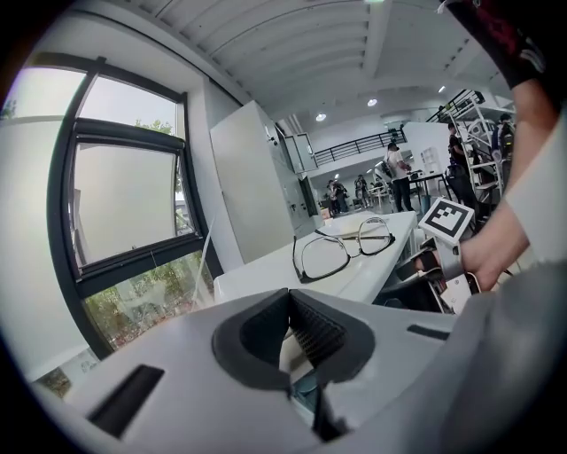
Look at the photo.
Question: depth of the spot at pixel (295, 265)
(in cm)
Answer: 18.9 centimeters

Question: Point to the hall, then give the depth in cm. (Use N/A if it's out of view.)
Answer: (394, 173), 218.9 centimeters

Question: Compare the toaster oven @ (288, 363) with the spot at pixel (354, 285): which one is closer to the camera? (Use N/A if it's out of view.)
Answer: N/A

